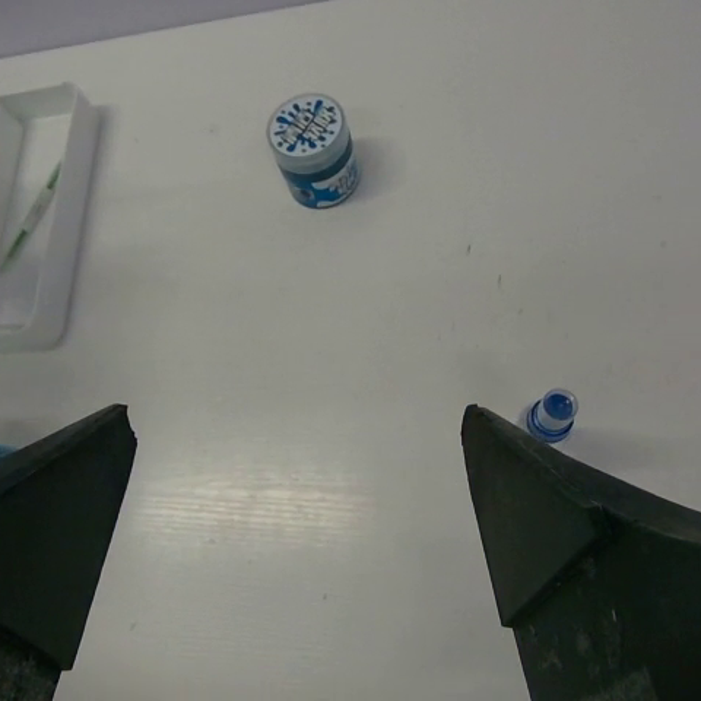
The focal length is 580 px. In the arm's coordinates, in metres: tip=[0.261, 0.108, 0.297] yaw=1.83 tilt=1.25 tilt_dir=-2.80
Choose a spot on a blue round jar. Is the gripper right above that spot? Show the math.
Blue round jar: at (310, 135)
Spot straight below the gripper: (410, 512)
Offset right in the image ≈ -0.054 m
Offset up in the image ≈ 0.275 m
Image right, in the arm's axes = (cos(yaw), sin(yaw)) = (cos(1.83), sin(1.83)) = (-0.256, 0.967)
Image up, in the arm's axes = (-sin(yaw), cos(yaw)) = (-0.967, -0.256)
Move = offset right × image right + offset up × image up = -0.054 × (-0.256, 0.967) + 0.275 × (-0.967, -0.256) = (-0.252, -0.123) m
Goal = tip + move = (0.261, 0.108) + (-0.252, -0.123) = (0.009, -0.015) m
Length of the move = √((-0.252)² + (-0.123)²) = 0.280 m
Lined up (within 0.02 m)? 0.280 ≥ 0.02, so no
